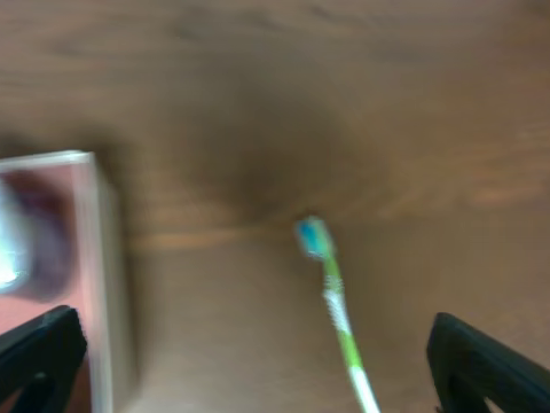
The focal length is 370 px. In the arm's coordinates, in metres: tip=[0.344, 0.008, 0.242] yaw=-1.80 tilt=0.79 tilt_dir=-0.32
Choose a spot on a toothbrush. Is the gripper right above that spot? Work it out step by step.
Toothbrush: at (315, 240)
Going straight down, the gripper lands at: (226, 343)
Gap right in the image ≈ 0.084 m
Gap up in the image ≈ 0.094 m
Image right, in the arm's axes = (cos(yaw), sin(yaw)) = (cos(-1.80), sin(-1.80)) = (-0.227, -0.974)
Image up, in the arm's axes = (-sin(yaw), cos(yaw)) = (0.974, -0.227)
Move = gap right × image right + gap up × image up = 0.084 × (-0.227, -0.974) + 0.094 × (0.974, -0.227) = (0.072, -0.103) m
Target = tip + move = (0.344, 0.008) + (0.072, -0.103) = (0.416, -0.095) m
Length of the move = √(0.072² + (-0.103)²) = 0.126 m
Lined up (within 0.02 m)? 0.126 ≥ 0.02, so no
